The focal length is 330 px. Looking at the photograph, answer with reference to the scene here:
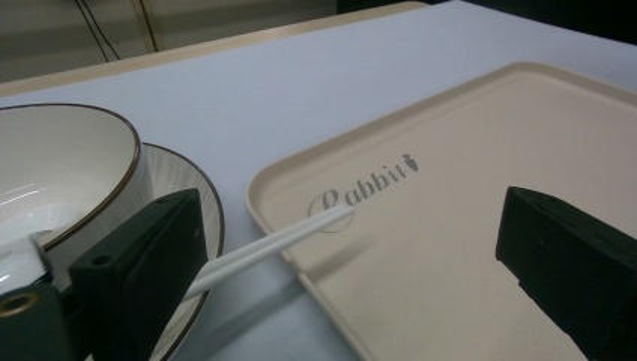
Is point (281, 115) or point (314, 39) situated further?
point (314, 39)

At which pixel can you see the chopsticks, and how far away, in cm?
[278, 241], 15.2 cm

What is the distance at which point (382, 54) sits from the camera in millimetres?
413

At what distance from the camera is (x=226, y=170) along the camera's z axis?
241 millimetres

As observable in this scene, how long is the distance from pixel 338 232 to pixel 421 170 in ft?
0.286

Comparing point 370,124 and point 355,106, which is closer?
point 370,124

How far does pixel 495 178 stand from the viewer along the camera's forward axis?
23.9 cm

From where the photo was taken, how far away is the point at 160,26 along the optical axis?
132.8 centimetres

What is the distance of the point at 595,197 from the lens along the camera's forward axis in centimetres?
22.8

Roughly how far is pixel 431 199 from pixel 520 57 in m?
0.320

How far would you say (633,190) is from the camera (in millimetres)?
235

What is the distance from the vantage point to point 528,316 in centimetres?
16.3

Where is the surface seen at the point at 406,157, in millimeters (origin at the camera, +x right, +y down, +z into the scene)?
(68, -18, 253)

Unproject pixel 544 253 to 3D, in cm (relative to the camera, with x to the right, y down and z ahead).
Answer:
(5.4, 1.7, 7.7)

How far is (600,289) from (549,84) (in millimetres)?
375

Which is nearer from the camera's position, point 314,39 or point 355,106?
point 355,106

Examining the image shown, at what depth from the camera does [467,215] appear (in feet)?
0.694

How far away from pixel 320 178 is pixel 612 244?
0.178 metres

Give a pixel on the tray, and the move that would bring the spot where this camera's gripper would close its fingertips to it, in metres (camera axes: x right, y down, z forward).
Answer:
[464, 226], offset (0.082, 0.021, 0.091)
